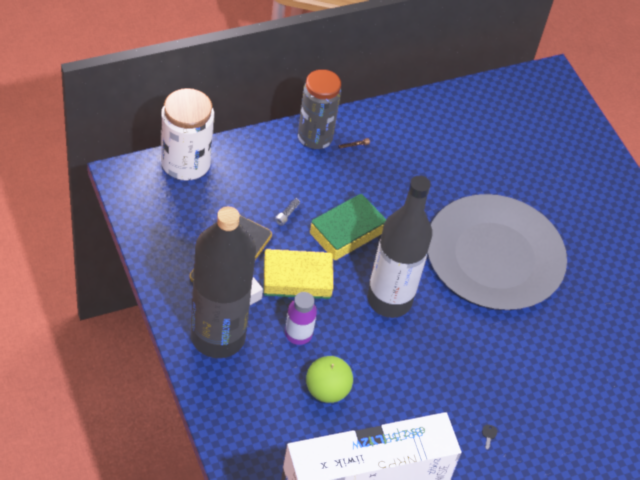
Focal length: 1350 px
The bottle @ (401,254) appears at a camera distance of 7 ft.
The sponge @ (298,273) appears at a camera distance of 7 ft.
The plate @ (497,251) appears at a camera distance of 7 ft.
